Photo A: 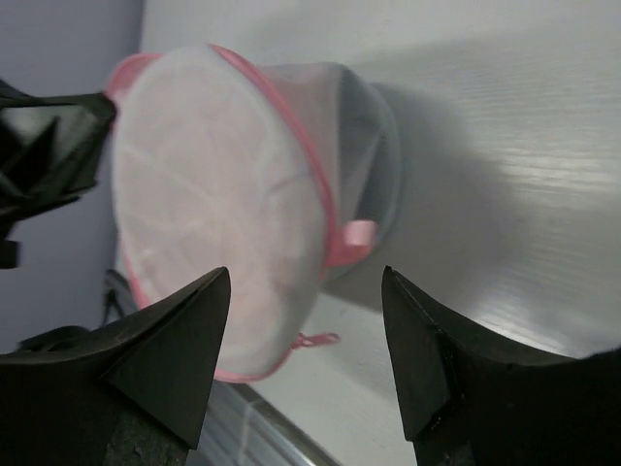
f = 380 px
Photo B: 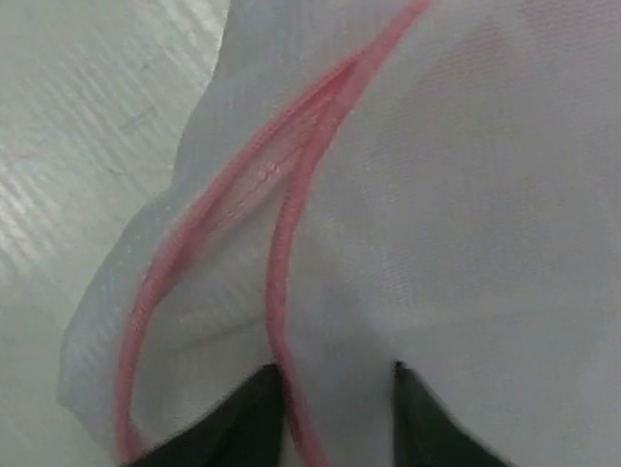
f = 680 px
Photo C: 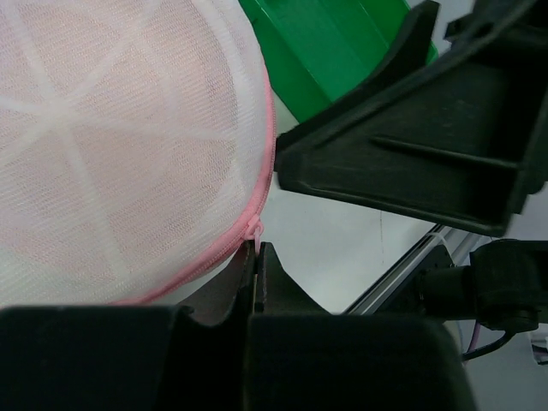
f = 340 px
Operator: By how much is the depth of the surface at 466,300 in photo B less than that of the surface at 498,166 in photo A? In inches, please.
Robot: 2.1 inches
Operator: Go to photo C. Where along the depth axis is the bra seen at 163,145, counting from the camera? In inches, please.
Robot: 4.8 inches
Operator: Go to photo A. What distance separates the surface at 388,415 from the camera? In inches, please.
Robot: 9.9 inches
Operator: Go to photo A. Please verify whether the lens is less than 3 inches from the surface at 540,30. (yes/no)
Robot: no
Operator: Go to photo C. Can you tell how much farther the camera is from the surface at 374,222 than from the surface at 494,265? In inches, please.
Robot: 3.6 inches
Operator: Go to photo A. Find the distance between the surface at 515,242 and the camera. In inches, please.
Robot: 7.8 inches
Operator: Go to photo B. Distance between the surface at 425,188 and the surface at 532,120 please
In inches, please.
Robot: 1.1 inches
